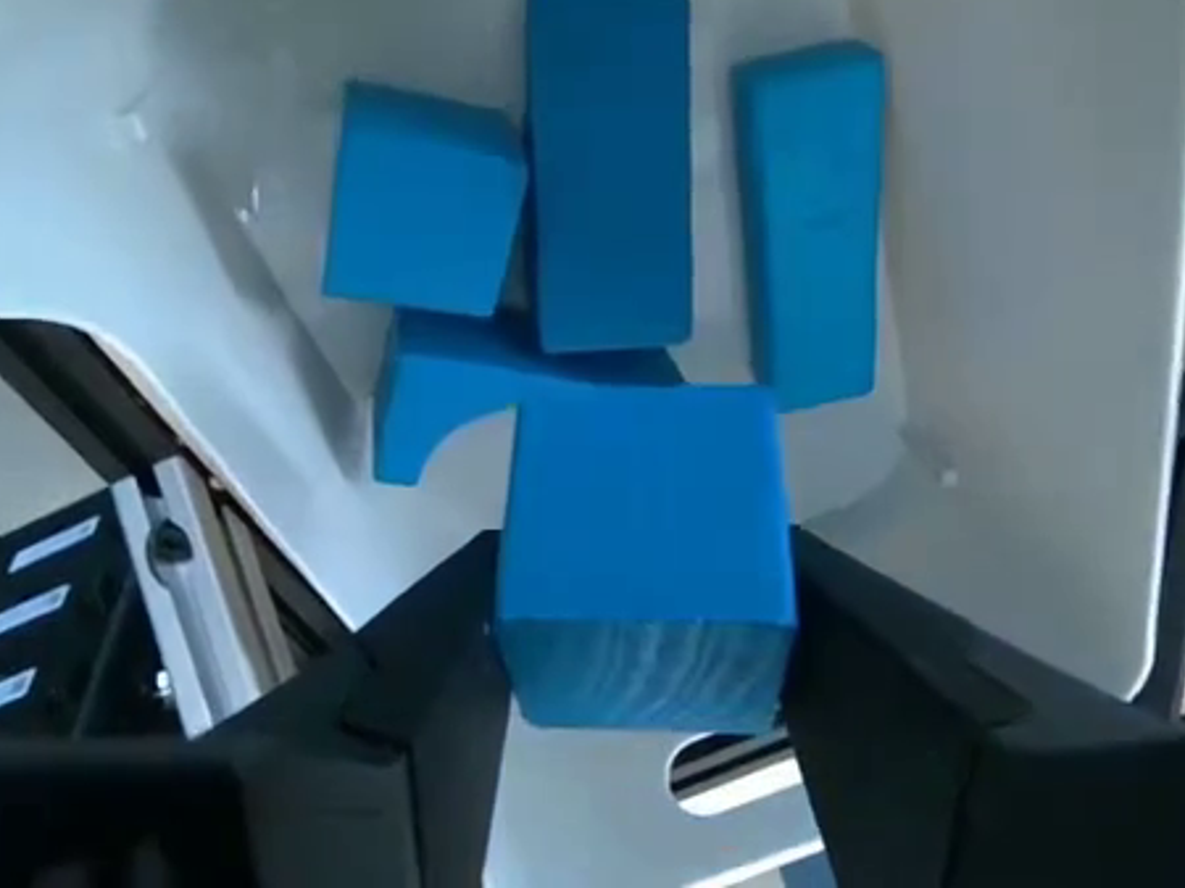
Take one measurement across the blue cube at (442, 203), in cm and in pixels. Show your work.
True size ≈ 3.0 cm
Edges: (335, 188), (520, 214)
Apparent size = sqrt((520 - 335)^2 + (214 - 188)^2) = 187 px
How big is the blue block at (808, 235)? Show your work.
True size ≈ 7.3 cm
Edges: (808, 51), (808, 407)
Apparent size = 407 - 51 = 356 px
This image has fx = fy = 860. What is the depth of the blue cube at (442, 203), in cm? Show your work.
Depth = focal length * true size / apparent size = 860 * 3.0 / 187 = 13.8 cm
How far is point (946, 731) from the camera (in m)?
0.06
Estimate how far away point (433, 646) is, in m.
0.07
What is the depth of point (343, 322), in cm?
17.7
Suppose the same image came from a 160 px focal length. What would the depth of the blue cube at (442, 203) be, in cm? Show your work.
Depth = focal length * true size / apparent size = 160 * 3.0 / 187 = 2.6 cm
